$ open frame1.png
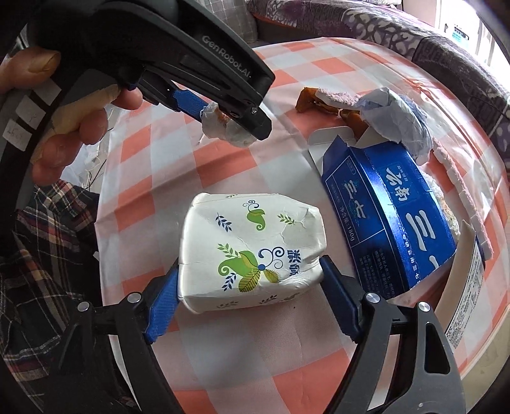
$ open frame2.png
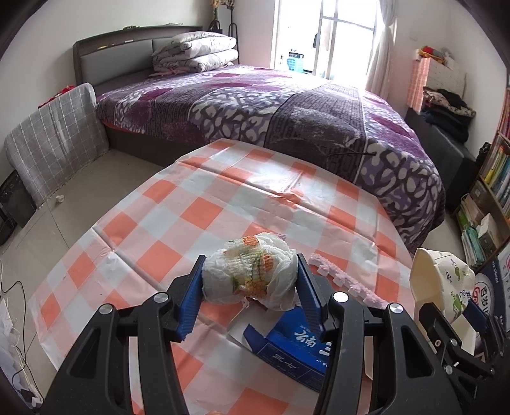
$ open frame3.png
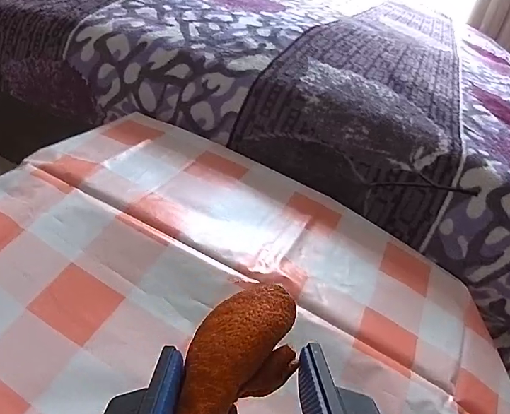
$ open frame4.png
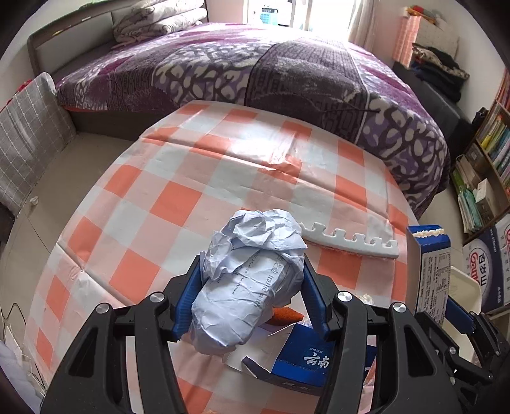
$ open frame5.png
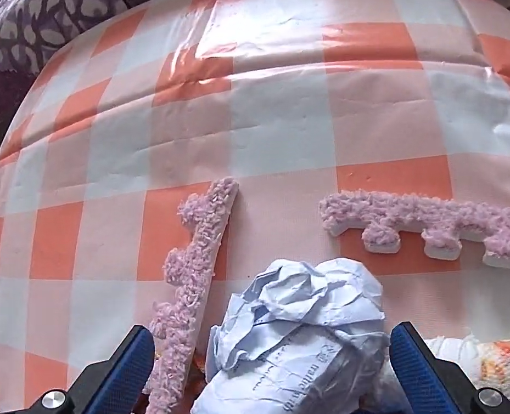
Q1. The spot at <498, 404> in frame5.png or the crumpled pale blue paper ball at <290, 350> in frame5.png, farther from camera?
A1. the crumpled pale blue paper ball at <290, 350> in frame5.png

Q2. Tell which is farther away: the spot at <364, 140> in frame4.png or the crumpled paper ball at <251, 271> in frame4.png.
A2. the spot at <364, 140> in frame4.png

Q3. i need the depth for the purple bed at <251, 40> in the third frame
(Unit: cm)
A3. 55.5 cm

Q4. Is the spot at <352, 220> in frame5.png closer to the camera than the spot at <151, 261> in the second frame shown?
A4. yes

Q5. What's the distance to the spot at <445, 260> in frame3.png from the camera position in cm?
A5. 46.8 cm

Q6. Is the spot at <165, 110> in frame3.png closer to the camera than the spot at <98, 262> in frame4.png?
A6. no

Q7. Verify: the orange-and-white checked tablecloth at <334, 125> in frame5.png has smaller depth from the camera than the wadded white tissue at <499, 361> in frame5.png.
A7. no

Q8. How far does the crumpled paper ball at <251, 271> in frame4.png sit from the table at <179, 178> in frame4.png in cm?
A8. 22.1 cm

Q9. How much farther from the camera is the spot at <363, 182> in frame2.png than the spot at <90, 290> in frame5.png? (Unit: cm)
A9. 24.5 cm

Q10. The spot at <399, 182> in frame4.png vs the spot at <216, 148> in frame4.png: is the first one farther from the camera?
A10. yes

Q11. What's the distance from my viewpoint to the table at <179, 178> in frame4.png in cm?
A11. 26.5 cm

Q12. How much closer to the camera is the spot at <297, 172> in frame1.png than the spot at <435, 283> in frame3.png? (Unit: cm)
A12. 25.4 cm

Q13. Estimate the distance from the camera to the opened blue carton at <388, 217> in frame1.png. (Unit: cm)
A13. 10.1 cm

